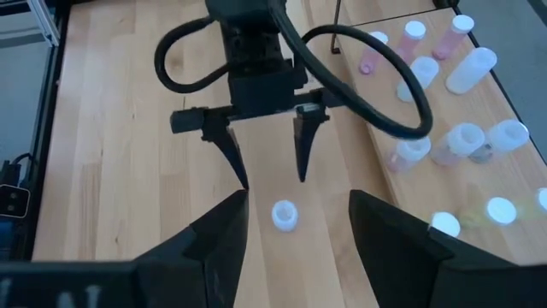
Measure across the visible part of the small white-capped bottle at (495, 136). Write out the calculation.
Actual size ≈ 3.0 cm
Endpoints: (491, 128), (503, 152)
Apparent size = √((503 - 491)² + (152 - 128)²) = 27 px
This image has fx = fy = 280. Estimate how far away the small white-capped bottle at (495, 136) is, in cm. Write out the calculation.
Depth = focal length · actual size / apparent size = 280 · 3.0 / 27 = 31.1 cm
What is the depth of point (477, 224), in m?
0.324
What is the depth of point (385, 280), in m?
0.078
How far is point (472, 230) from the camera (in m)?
0.325
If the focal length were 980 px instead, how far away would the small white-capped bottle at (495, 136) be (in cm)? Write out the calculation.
Depth = focal length · actual size / apparent size = 980 · 3.0 / 27 = 108.9 cm
